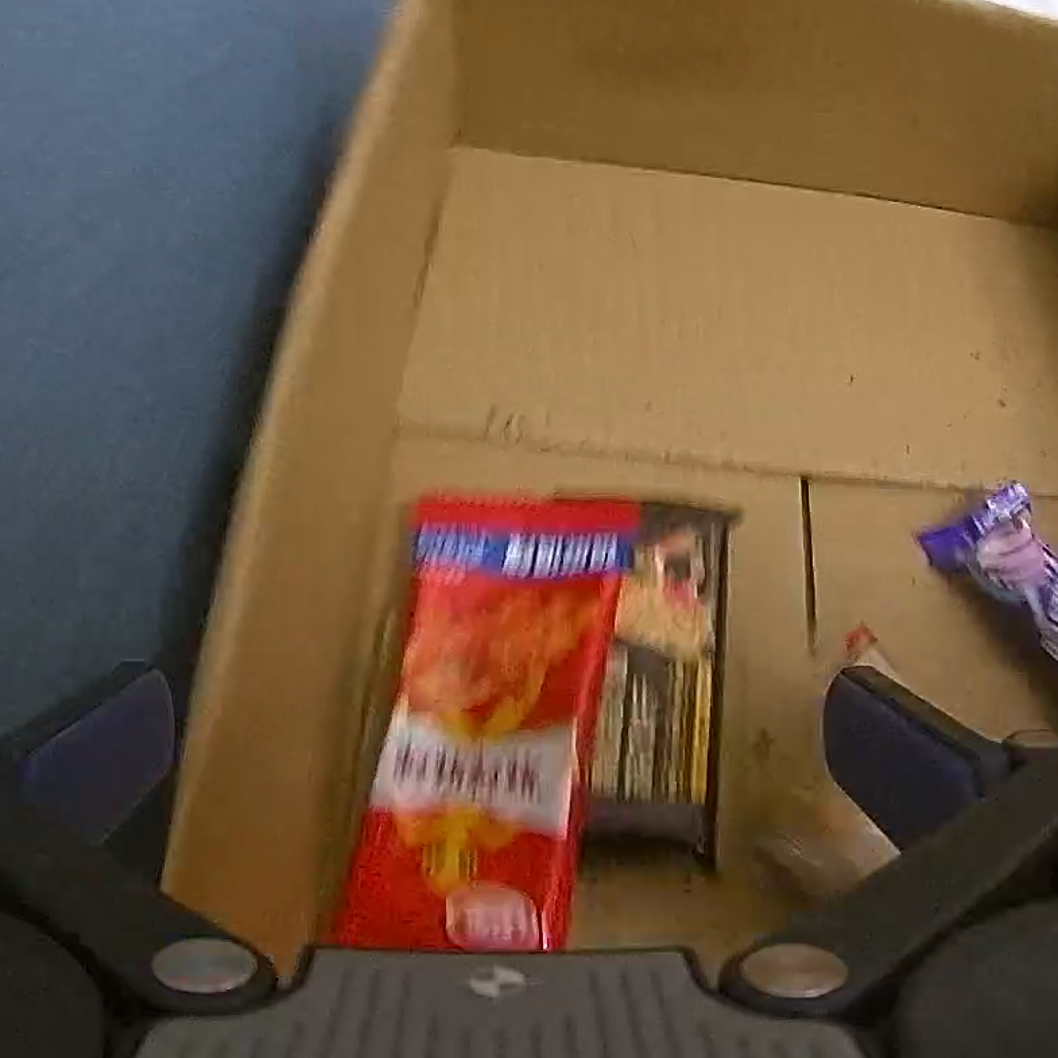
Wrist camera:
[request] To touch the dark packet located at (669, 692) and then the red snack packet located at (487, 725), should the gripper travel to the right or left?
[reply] left
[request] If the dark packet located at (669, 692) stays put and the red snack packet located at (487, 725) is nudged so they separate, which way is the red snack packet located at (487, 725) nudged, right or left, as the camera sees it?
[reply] left
